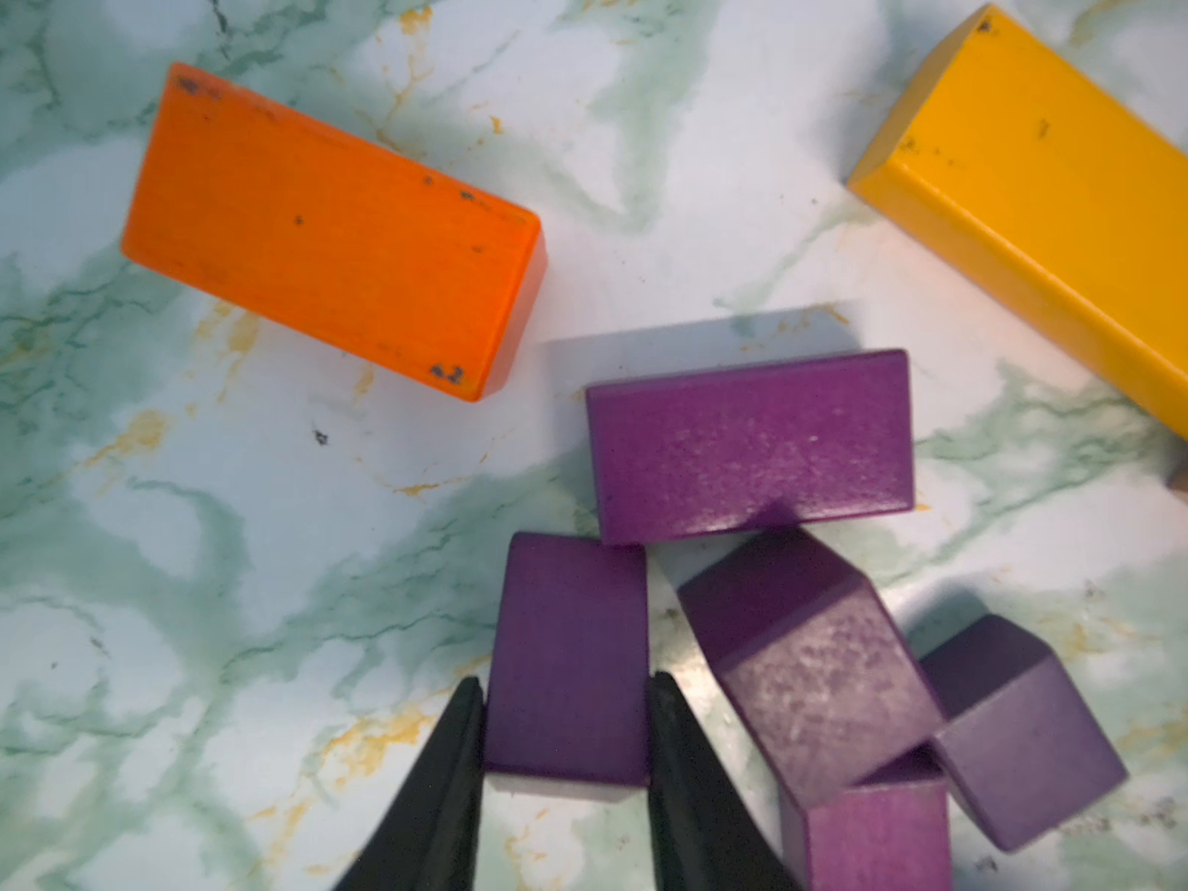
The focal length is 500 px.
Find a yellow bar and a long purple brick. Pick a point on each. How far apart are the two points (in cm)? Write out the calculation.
Yellow bar: at (1014, 168), depth ≈ 8.8 cm
Long purple brick: at (821, 679), depth ≈ 8.2 cm
Difference across the image ≈ 9.0 cm
Depth difference = 8.8 - 8.2 = 0.6 cm
Straight-line distance = √(difference across the image² + depth difference²) = √(9.0² + 0.6²) = 9.0 cm
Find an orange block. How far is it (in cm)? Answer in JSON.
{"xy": [281, 214], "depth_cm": 7.5}
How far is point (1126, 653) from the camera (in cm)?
11.2
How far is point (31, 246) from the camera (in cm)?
10.5
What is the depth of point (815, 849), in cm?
10.2
